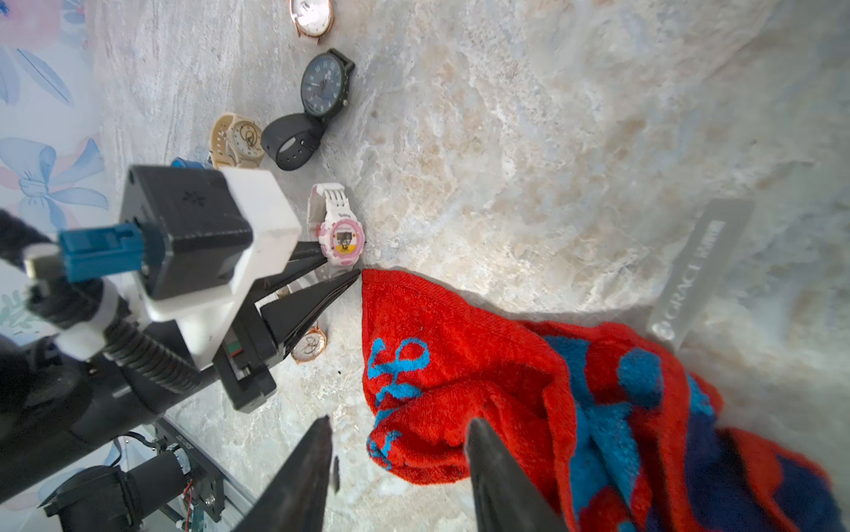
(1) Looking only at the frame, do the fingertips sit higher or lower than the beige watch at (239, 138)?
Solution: lower
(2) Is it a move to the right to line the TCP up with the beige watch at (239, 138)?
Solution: nope
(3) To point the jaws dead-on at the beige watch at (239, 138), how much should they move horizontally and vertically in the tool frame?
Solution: left by 14.1 cm; up by 6.6 cm
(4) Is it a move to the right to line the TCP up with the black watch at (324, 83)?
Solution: nope
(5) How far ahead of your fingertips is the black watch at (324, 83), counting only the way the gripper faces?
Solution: ~17.8 cm
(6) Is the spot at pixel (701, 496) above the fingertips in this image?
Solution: nope
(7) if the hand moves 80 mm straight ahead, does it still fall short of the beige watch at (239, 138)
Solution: yep
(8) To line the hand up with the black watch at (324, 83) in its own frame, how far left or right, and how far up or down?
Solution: left by 5.9 cm; up by 10.1 cm
